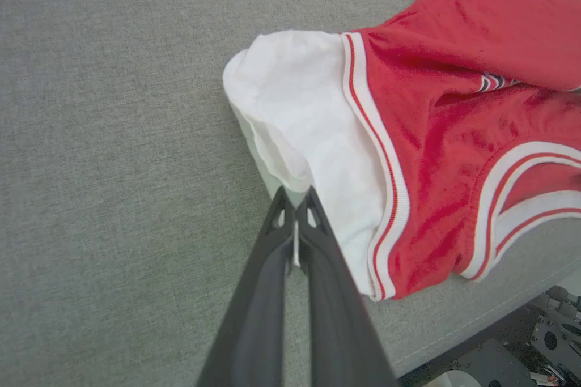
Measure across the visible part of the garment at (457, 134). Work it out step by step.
True span ≈ 20.1 cm
Endpoints: (415, 2), (498, 260)
Span in the image = √((498 - 415)² + (260 - 2)²) = 271 px
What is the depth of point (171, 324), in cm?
13.8
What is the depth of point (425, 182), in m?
0.171
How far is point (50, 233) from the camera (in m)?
0.135
